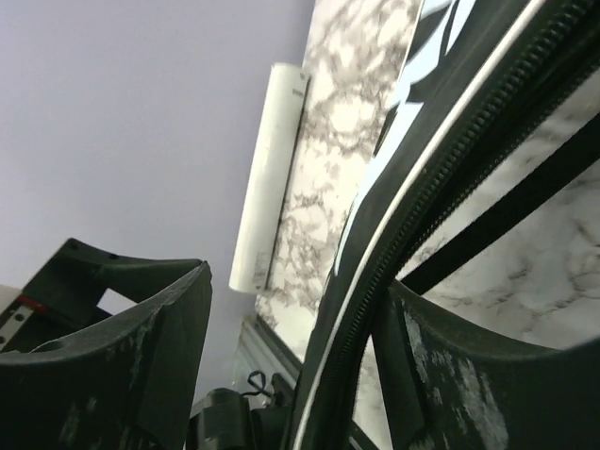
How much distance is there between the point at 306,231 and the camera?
56.9 cm

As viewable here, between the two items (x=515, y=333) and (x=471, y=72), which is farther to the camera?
(x=515, y=333)

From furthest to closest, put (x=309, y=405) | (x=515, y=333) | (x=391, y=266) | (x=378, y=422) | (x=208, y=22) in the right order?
(x=208, y=22), (x=378, y=422), (x=515, y=333), (x=309, y=405), (x=391, y=266)

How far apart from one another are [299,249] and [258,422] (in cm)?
24.7

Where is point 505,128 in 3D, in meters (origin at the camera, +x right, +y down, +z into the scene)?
(0.045, -0.021, 0.080)

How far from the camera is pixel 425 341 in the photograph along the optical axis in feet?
0.261

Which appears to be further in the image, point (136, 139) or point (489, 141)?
point (136, 139)

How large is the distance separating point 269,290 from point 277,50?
446 mm

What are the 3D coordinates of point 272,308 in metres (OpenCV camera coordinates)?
(-0.048, 0.146, 0.643)

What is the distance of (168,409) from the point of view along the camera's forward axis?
0.332 feet

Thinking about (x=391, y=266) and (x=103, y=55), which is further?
(x=103, y=55)

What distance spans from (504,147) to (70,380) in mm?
97

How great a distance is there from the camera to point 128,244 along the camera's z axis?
0.645 m

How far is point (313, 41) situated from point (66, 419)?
0.693m

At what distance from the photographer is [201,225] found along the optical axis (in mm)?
691

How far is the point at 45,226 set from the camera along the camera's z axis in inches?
23.25

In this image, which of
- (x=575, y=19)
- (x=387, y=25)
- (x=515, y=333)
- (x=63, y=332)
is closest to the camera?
(x=575, y=19)

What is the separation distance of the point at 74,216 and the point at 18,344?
40.9 centimetres

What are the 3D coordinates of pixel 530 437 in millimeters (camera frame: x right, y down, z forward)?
(31, 28, 49)

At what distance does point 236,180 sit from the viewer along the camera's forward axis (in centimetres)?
70.3

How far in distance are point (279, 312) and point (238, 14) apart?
0.527m

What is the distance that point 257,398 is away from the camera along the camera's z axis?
631 millimetres

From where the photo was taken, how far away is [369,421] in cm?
38.0
